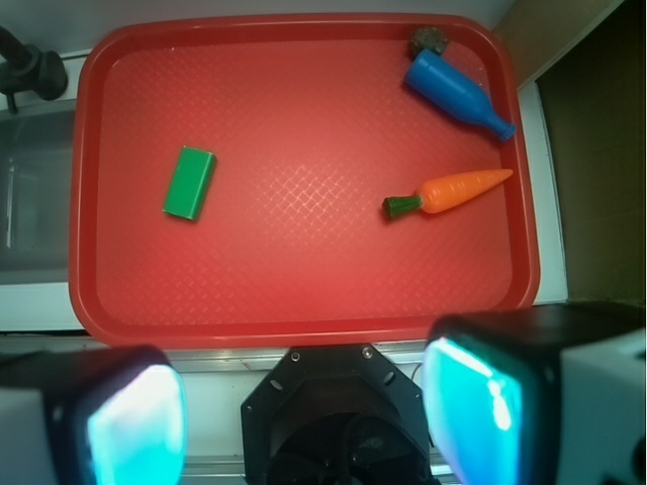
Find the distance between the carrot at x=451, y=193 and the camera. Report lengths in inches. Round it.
11 inches.
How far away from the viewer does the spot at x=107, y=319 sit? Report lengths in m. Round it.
0.28 meters.
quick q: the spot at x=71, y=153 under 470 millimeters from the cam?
Yes.
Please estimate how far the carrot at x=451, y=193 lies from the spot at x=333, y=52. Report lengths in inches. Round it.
7 inches.
